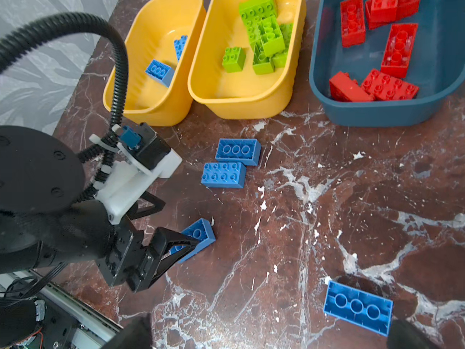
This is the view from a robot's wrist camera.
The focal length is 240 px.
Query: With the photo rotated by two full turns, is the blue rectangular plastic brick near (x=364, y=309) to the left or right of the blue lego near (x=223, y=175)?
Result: Right.
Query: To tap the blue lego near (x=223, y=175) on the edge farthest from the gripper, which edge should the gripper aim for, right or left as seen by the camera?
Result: Left.
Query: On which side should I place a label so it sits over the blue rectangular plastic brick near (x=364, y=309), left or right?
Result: Right.
